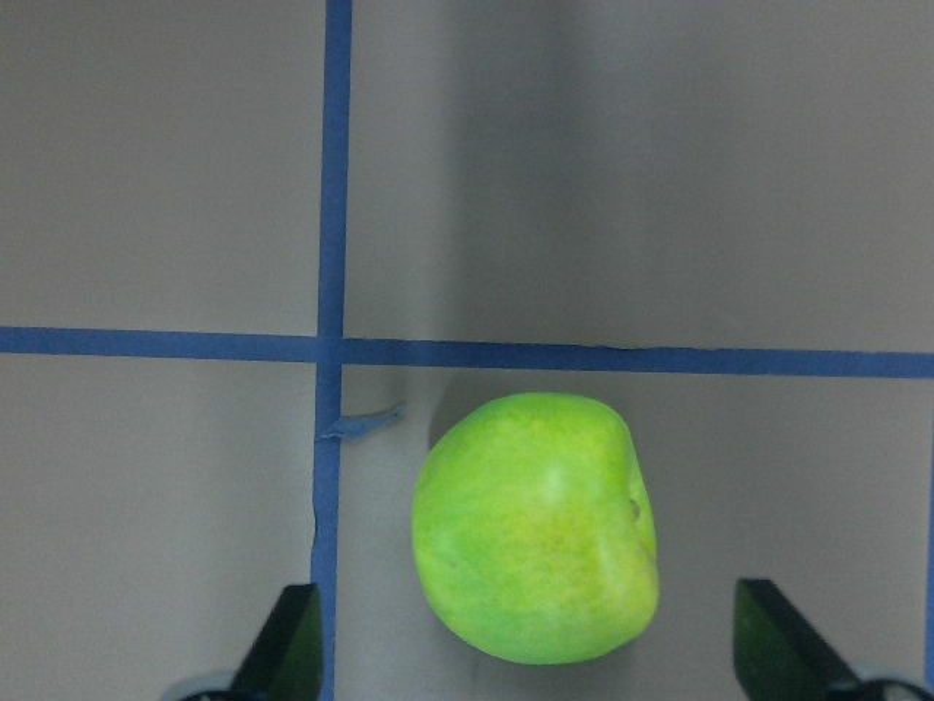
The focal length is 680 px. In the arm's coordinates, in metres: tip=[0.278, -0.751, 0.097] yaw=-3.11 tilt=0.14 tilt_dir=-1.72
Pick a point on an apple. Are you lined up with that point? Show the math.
Apple: at (533, 526)
Where the gripper would land: (515, 567)
Offset right in the image ≈ 0.005 m
Offset up in the image ≈ 0.011 m
Image right, in the arm's axes = (cos(yaw), sin(yaw)) = (cos(-3.11), sin(-3.11)) = (-1.000, -0.032)
Image up, in the arm's axes = (-sin(yaw), cos(yaw)) = (0.032, -1.000)
Move = offset right × image right + offset up × image up = 0.005 × (-1.000, -0.032) + 0.011 × (0.032, -1.000) = (-0.005, -0.011) m
Goal = tip + move = (0.278, -0.751) + (-0.005, -0.011) = (0.273, -0.762) m
Distance to move = √((-0.005)² + (-0.011)²) = 0.012 m
Lined up (within 0.02 m)? 0.012 < 0.02, so yes
